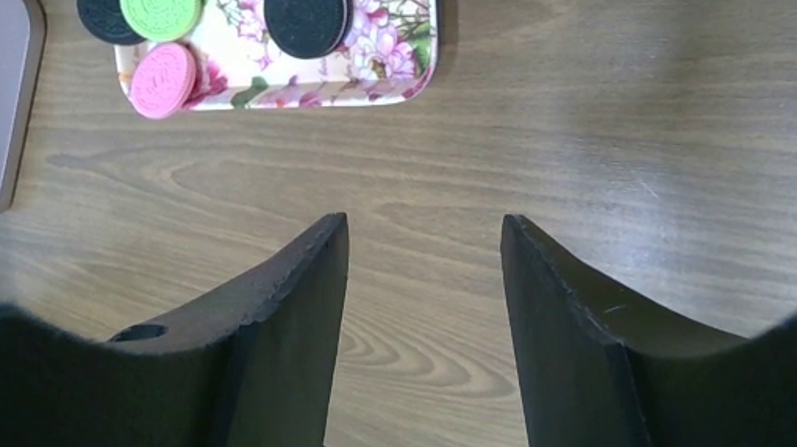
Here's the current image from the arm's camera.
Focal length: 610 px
(1) Which side of the image would the black round cookie @ (305, 5) move toward on its way to the pink round cookie @ (163, 80), the left or the right?
Solution: left
(2) Considering only the image's vertical axis, to reach the black round cookie @ (305, 5), which way does the pink round cookie @ (163, 80) need to move?
Solution: up
